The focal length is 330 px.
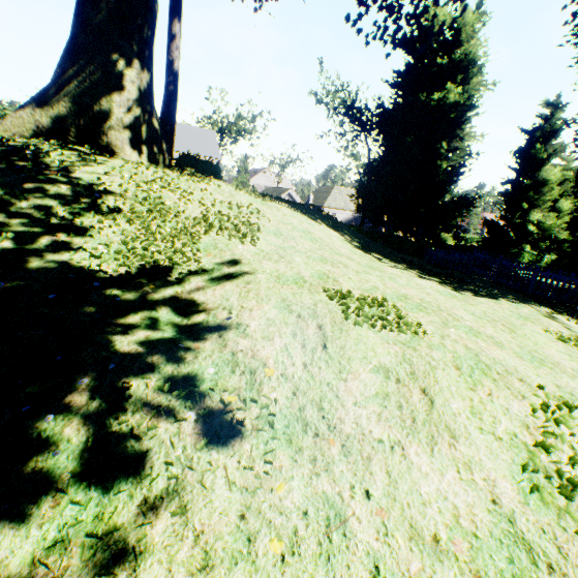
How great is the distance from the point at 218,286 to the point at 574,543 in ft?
15.4

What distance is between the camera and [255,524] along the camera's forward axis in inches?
93.3

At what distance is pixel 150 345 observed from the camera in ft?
12.4

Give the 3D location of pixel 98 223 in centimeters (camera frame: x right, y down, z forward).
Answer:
(-358, -123, 626)

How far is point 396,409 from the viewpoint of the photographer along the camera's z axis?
10.9 ft

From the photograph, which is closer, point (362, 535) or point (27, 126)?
point (362, 535)

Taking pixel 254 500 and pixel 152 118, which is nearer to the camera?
pixel 254 500

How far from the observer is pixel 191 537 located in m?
2.30

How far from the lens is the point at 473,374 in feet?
12.9

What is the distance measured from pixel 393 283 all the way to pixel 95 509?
6106 millimetres

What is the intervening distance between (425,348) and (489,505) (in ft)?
5.64

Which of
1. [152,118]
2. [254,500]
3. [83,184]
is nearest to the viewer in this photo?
[254,500]

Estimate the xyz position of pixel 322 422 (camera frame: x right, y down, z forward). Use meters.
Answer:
(0.33, 1.33, 3.32)

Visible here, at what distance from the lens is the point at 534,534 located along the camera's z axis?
2634mm

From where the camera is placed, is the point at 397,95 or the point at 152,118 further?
the point at 397,95

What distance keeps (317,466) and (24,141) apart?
10.7m

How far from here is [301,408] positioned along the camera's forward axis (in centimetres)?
342

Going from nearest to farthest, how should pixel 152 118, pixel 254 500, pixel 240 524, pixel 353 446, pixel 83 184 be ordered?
1. pixel 240 524
2. pixel 254 500
3. pixel 353 446
4. pixel 83 184
5. pixel 152 118

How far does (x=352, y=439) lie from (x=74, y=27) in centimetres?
1194

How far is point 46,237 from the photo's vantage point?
5571 mm

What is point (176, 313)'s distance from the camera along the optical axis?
182 inches

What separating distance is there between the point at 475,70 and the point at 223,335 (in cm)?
3806

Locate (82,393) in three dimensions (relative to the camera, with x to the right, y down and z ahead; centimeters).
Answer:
(-191, 96, 309)
